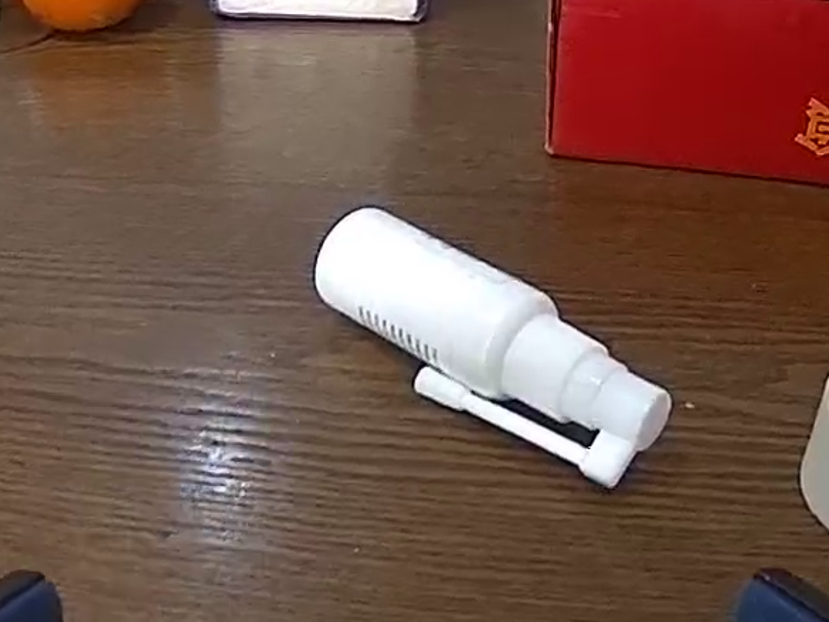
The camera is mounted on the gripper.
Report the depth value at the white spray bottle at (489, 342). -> The depth is 9.3 inches.
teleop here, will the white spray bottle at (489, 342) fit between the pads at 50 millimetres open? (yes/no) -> Yes.
